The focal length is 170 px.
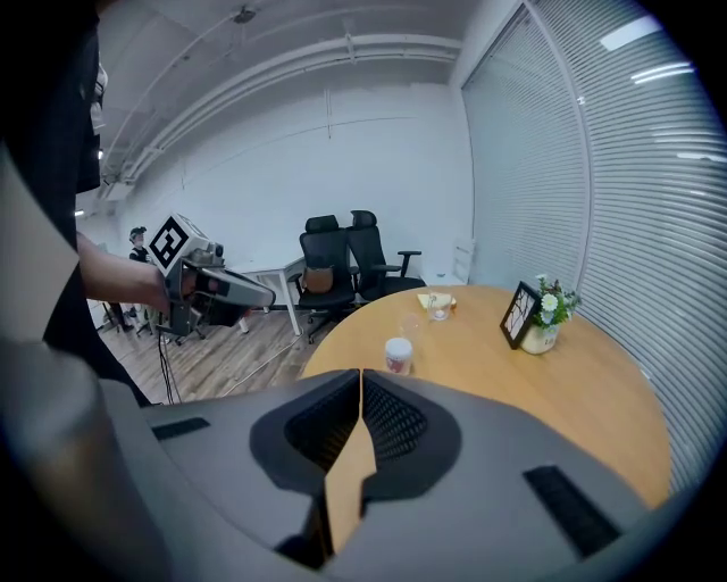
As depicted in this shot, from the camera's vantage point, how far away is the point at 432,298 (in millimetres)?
495

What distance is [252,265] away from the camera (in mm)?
1702

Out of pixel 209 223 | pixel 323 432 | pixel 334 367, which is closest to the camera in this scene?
pixel 323 432

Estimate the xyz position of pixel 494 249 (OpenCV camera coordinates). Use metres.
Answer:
(1.034, -0.303, 1.161)

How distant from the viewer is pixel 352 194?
1.69m

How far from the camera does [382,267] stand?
127.5 centimetres

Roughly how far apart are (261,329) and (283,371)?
0.86 meters

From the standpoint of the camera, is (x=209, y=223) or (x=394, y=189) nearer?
(x=394, y=189)

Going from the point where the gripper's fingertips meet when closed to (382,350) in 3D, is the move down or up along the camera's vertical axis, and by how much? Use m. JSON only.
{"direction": "down", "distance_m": 0.109}

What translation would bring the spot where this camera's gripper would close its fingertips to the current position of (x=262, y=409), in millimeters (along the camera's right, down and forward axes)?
(-31, -7, -56)

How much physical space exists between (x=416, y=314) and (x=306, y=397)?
21.62 inches

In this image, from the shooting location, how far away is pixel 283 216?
5.967ft

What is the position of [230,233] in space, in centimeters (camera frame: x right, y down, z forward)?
(-184.3, -73.7, 193.1)

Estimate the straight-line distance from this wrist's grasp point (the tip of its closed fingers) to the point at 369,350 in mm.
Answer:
342

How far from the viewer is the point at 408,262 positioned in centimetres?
174.4

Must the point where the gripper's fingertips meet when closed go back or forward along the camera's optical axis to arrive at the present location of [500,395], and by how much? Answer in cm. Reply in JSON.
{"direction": "forward", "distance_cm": 15.3}

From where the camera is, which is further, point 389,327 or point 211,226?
point 211,226

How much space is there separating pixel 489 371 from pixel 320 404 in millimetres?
422

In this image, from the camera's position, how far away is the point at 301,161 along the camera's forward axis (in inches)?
62.93

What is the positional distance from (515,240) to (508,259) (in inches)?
5.98

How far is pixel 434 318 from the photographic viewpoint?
21.06 inches

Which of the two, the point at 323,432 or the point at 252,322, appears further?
the point at 252,322

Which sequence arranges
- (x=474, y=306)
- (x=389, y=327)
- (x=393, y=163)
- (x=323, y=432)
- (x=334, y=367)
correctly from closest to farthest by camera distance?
1. (x=323, y=432)
2. (x=334, y=367)
3. (x=389, y=327)
4. (x=474, y=306)
5. (x=393, y=163)

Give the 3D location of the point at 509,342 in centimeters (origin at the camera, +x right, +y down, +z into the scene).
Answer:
(40.0, 15.3, 38.0)

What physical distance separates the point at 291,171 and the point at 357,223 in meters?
1.06

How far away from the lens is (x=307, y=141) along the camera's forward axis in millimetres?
1514

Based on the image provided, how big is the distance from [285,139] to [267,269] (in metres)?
1.55
